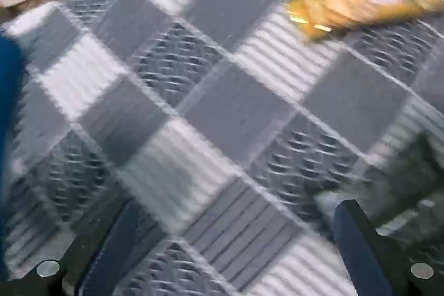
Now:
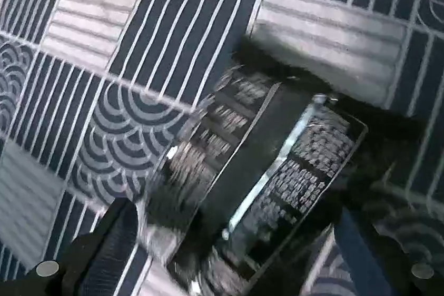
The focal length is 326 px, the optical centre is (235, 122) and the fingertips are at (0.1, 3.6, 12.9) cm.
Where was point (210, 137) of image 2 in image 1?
[377, 181]
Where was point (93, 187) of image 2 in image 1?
[266, 178]
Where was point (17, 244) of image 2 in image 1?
[158, 205]
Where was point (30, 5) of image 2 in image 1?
[225, 18]
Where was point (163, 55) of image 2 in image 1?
[345, 110]
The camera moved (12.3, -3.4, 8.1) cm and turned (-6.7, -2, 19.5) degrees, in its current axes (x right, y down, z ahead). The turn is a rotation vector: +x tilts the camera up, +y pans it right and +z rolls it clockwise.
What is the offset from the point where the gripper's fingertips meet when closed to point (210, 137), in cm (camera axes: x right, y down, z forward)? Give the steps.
Same point in image 1: (377, 181)
Lens distortion: too large to triangulate
Estimated depth ≈ 12.2 cm
Right of the camera = (x - centre x) × depth / focal length = (210 - 235) × 12.2 / 326 = -0.9 cm
Down from the camera = (y - centre y) × depth / focal length = (137 - 122) × 12.2 / 326 = 0.6 cm
Offset = (right, down, depth) - fingertips = (-0.9, 0.6, 12.2) - (0.1, 3.6, 12.9) = (-1.0, -3.0, -0.7) cm
Between the fingers? no
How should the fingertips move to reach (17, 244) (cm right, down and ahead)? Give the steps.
Same point in image 1: (158, 205)
Lens distortion: too large to triangulate
Estimated depth ≈ 18.4 cm
Right of the camera ≈ -15.7 cm
Down from the camera ≈ 8.8 cm
Offset = (right, down, depth) - fingertips = (-15.7, 8.8, 18.4) - (0.1, 3.6, 12.9) = (-15.8, 5.2, 5.5) cm
Between the fingers? no
